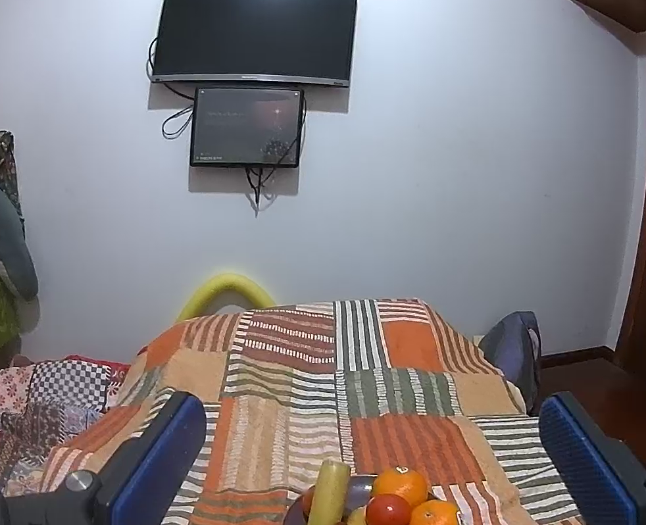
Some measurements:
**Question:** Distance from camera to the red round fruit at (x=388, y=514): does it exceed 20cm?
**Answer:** Yes.

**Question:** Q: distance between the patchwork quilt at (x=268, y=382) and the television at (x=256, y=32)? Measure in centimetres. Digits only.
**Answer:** 120.0

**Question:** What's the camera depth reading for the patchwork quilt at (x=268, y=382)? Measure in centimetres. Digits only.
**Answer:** 66.5

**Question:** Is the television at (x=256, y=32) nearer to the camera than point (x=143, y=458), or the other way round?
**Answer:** point (x=143, y=458)

